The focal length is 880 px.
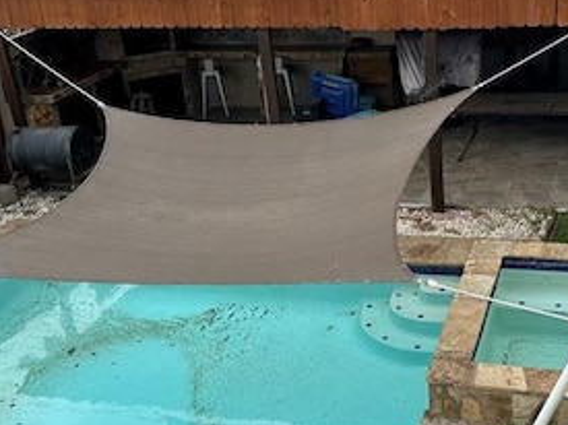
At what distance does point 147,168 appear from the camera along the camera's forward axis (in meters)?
6.71

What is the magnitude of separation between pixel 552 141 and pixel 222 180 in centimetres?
575

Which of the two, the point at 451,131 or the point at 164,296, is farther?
the point at 451,131

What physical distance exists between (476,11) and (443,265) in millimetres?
2365

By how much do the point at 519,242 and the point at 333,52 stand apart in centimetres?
510

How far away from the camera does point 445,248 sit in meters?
8.17

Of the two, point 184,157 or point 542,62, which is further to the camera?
point 542,62

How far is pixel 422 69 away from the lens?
411 inches

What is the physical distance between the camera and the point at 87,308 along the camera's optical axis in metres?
8.95

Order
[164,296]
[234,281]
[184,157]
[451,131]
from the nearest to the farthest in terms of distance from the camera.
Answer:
1. [234,281]
2. [184,157]
3. [164,296]
4. [451,131]

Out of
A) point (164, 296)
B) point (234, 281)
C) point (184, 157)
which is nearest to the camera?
point (234, 281)

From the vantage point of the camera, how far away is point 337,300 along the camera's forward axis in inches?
330

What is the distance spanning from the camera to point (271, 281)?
498cm

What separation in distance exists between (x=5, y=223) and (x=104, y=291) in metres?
1.63

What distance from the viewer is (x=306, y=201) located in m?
5.97

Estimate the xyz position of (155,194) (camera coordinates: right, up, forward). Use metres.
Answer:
(-0.90, 0.12, 6.37)

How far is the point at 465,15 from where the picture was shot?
321 inches

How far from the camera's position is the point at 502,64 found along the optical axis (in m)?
11.6

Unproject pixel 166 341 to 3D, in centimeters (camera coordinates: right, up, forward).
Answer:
(-106, -118, 810)

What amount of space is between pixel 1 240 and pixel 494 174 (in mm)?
5866

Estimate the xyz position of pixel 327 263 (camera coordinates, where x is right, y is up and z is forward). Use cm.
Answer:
(25, -29, 503)

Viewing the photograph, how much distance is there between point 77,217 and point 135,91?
6714mm

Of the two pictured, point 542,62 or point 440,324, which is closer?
point 440,324
